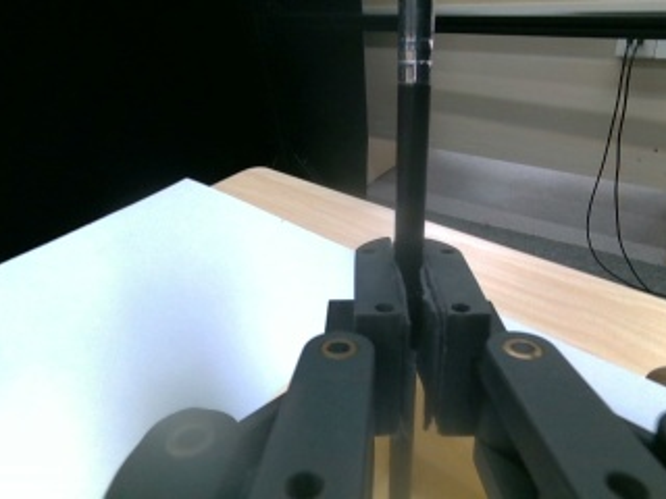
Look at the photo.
the spot at column 21, row 171 distance from the handle @ column 408, row 125: 100.0cm
the handle @ column 408, row 125 camera range: 8.6cm
the spot at column 456, row 215 / the spot at column 82, row 271 distance: 143.1cm
